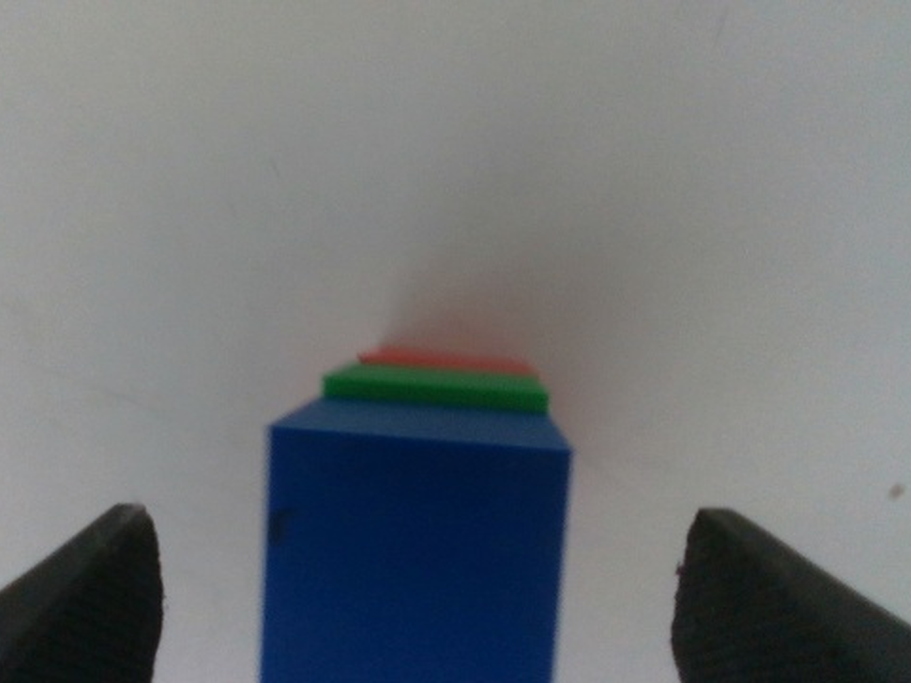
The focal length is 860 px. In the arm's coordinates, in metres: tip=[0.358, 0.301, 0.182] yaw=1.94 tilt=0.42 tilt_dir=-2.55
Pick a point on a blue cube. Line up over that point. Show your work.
Blue cube: at (418, 490)
Spot straight below the gripper: (419, 544)
Offset right in the image ≈ 0.000 m
Offset up in the image ≈ 0.009 m
Image right, in the arm's axes = (cos(yaw), sin(yaw)) = (cos(1.94), sin(1.94)) = (-0.361, 0.933)
Image up, in the arm's axes = (-sin(yaw), cos(yaw)) = (-0.933, -0.361)
Move = offset right × image right + offset up × image up = 0.000 × (-0.361, 0.933) + 0.009 × (-0.933, -0.361) = (-0.008, -0.003) m
New position = tip + move = (0.358, 0.301) + (-0.008, -0.003) = (0.350, 0.298) m
Distance to move = √((-0.008)² + (-0.003)²) = 0.009 m
Lined up before the move (within 0.02 m)? 0.009 < 0.02, so yes
